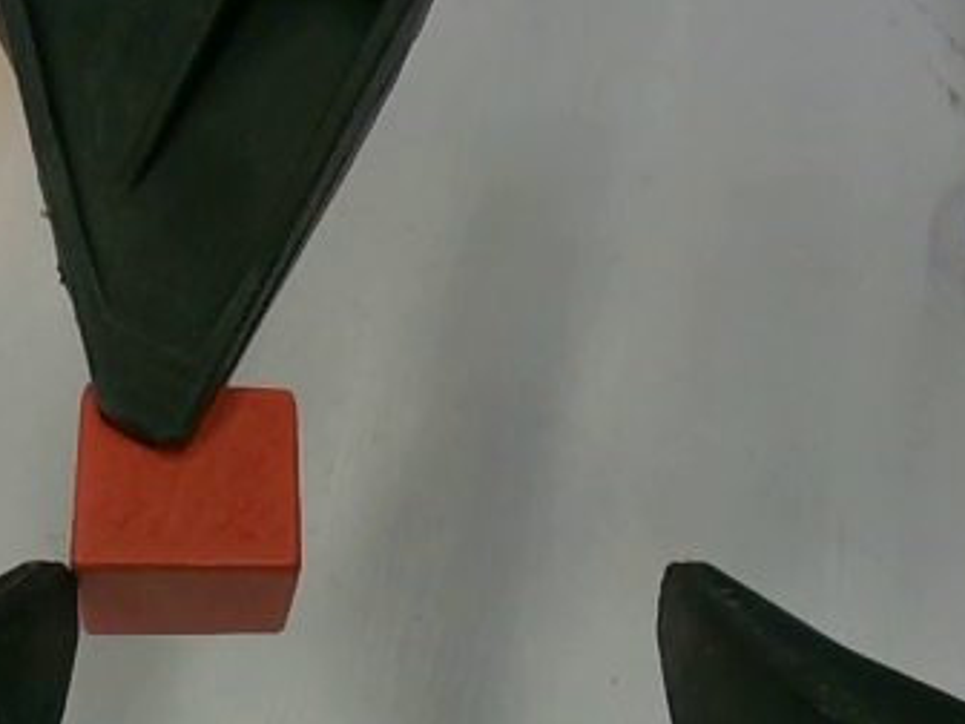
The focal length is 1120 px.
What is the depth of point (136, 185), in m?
0.15
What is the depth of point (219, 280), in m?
0.15
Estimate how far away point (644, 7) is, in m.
0.48
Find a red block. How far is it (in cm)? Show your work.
Pixel: (190, 515)
Endpoints: (73, 511), (300, 511)
Span in pixels = 300 - 73 = 227 px
True span ~ 3.0 cm
Depth = focal length * true span / span in pixels = 1120 * 3.0 / 227 = 14.8 cm
